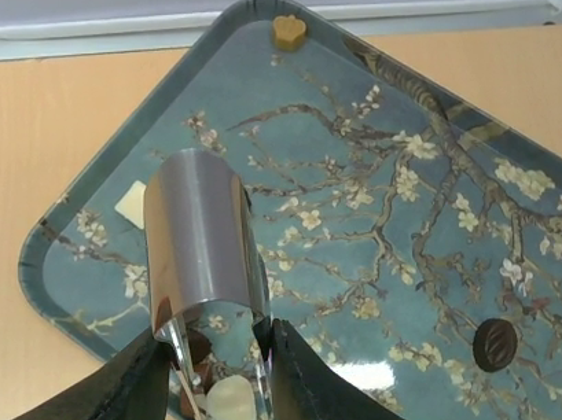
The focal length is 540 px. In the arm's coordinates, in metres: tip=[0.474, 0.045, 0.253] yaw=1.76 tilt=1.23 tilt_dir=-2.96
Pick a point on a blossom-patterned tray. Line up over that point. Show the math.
Blossom-patterned tray: at (415, 221)
Where the gripper would land: (220, 335)
Error right in the picture ≈ 0.133 m
Error up in the picture ≈ 0.129 m
Picture right, in the arm's axes = (cos(yaw), sin(yaw)) = (cos(1.76), sin(1.76)) = (-0.188, 0.982)
Picture up, in the arm's axes = (-sin(yaw), cos(yaw)) = (-0.982, -0.188)
Move = error right × picture right + error up × picture up = 0.133 × (-0.188, 0.982) + 0.129 × (-0.982, -0.188) = (-0.152, 0.106) m
Target = tip + move = (0.474, 0.045) + (-0.152, 0.106) = (0.322, 0.151) m
Distance to move = √((-0.152)² + 0.106²) = 0.185 m
Lined up before the move (within 0.02 m)? 0.185 ≥ 0.02, so no
